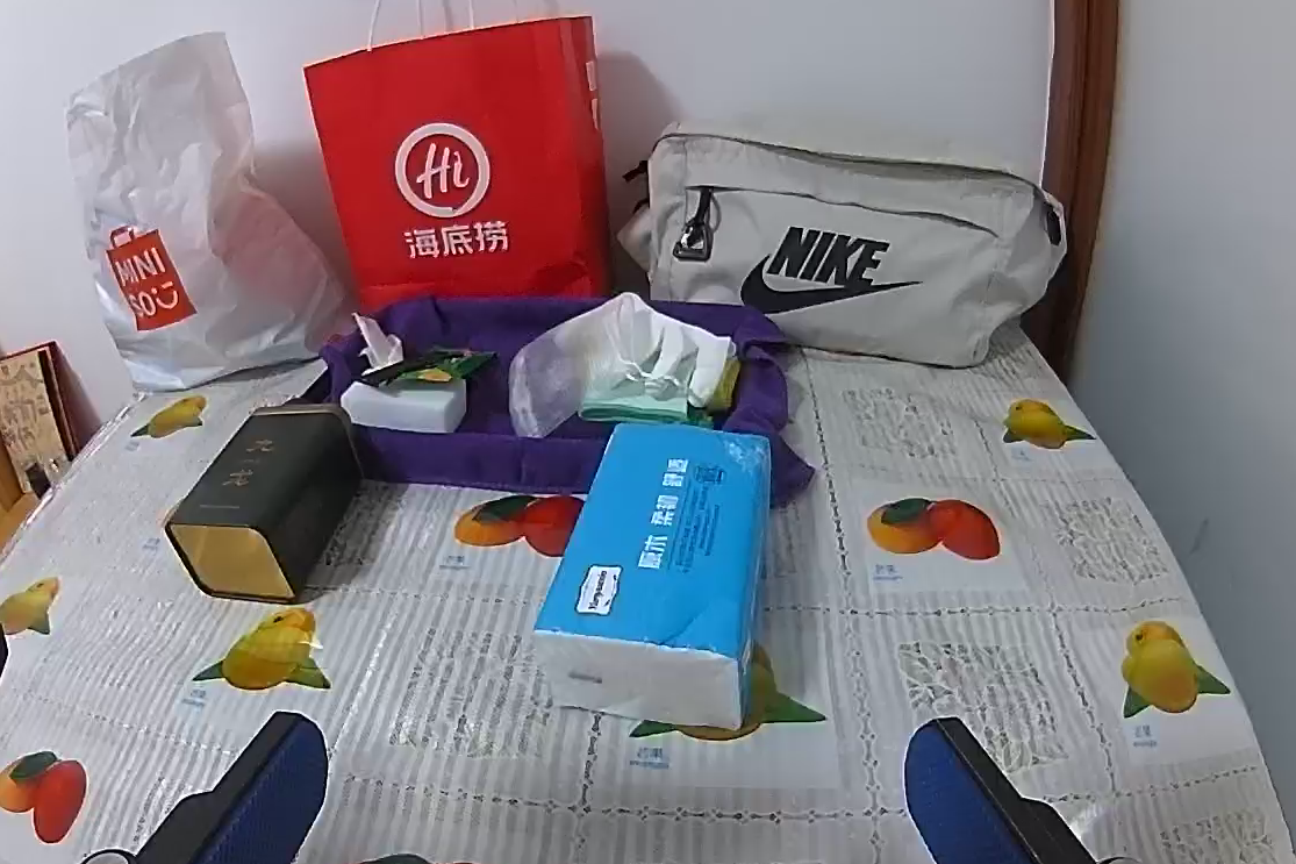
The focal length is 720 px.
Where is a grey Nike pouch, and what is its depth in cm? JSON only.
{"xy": [864, 250], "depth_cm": 51.2}
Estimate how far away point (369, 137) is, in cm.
52.1
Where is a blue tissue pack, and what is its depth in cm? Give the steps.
Position in the image: (650, 607)
Edges: (561, 560), (757, 584)
Apparent size = √((757 − 561)² + (584 − 560)²) = 197 px
Physical size ≈ 8.8 cm
Depth = focal length × physical size ÷ apparent size = 720 × 8.8 ÷ 197 = 32.2 cm
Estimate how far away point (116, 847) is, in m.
0.269
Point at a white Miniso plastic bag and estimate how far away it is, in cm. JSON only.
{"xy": [210, 281], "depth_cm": 52.2}
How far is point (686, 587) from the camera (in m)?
0.303
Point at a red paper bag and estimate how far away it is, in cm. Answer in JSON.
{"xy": [463, 144], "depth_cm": 52.0}
